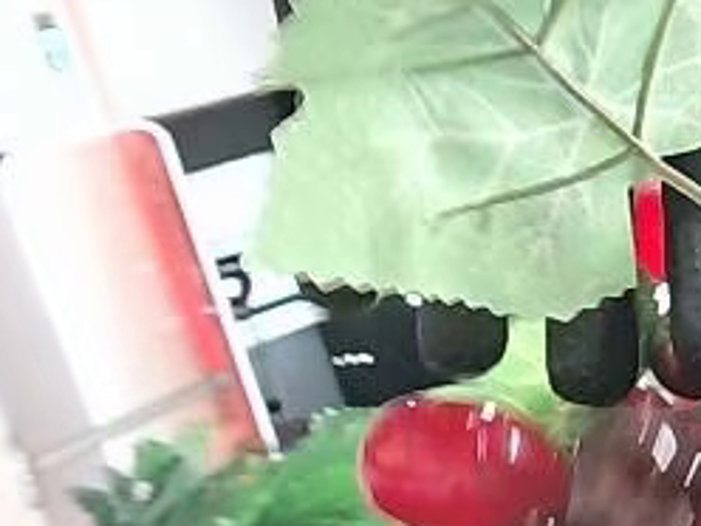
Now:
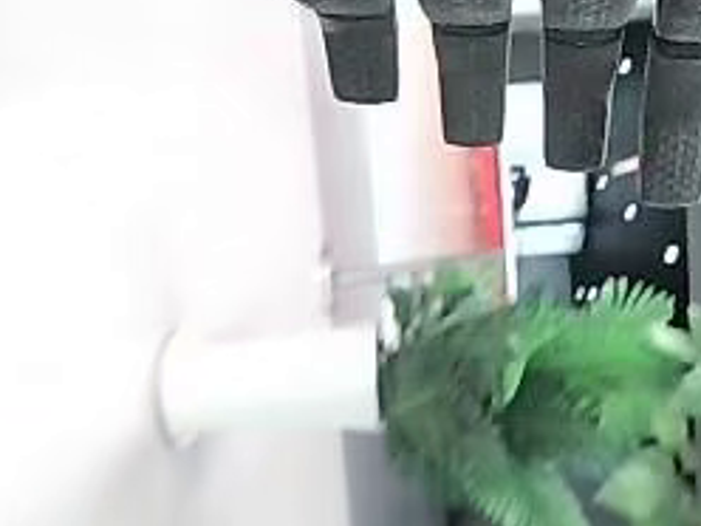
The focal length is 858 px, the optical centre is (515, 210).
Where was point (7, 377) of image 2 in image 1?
out of view
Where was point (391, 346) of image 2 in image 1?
out of view
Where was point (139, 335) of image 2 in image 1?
out of view
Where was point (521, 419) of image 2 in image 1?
out of view
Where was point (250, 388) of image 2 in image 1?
out of view
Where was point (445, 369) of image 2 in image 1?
out of view
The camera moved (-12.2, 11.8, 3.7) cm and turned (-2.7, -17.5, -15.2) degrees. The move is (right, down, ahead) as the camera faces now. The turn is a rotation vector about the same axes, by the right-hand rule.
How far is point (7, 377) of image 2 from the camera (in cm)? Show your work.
Match in image 1: out of view, so can't triangulate
Depth by eye ~ 115.3 cm
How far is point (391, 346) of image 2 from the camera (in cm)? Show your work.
Match in image 1: out of view, so can't triangulate
Depth by eye ~ 165.7 cm
